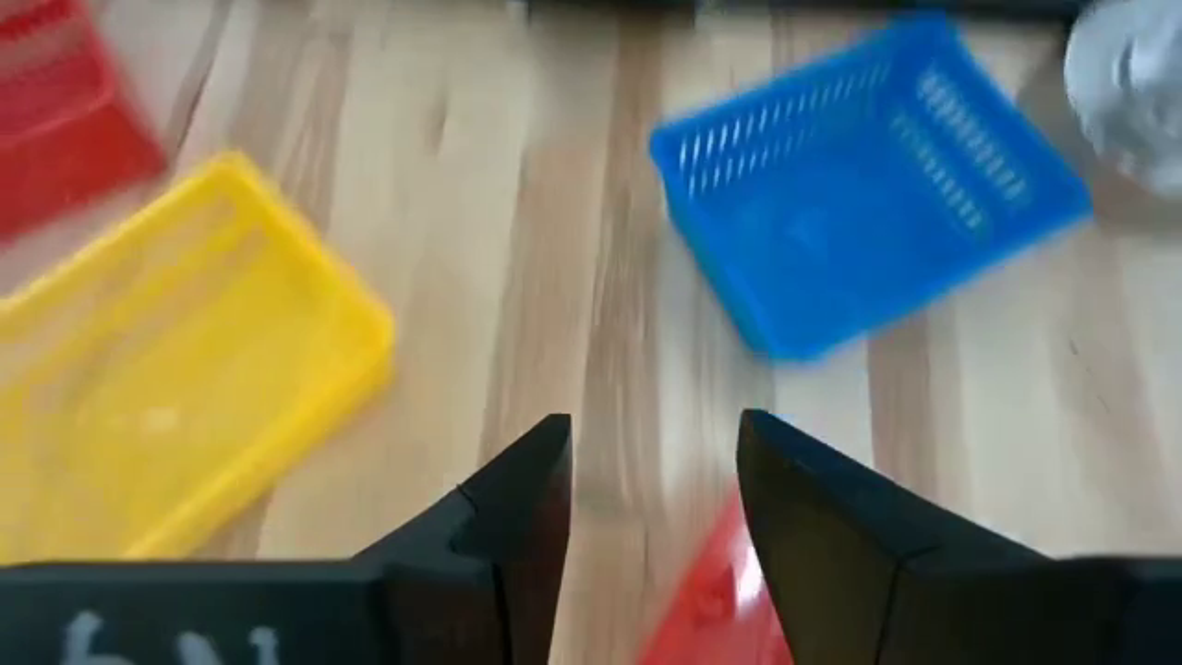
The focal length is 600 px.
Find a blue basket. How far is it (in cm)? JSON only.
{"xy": [868, 178], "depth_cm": 31.0}
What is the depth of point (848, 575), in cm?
6.7
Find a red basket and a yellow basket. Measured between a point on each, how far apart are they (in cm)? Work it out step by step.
Red basket: at (80, 148), depth ≈ 26.6 cm
Yellow basket: at (198, 342), depth ≈ 27.3 cm
Offset in the image plane ≈ 10.0 cm
Depth offset = 27.3 − 26.6 = 0.7 cm
Distance = √(offset in the image plane² + depth offset²) = √(10.0² + 0.7²) = 10.0 cm
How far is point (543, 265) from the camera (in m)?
0.290
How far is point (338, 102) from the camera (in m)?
0.320
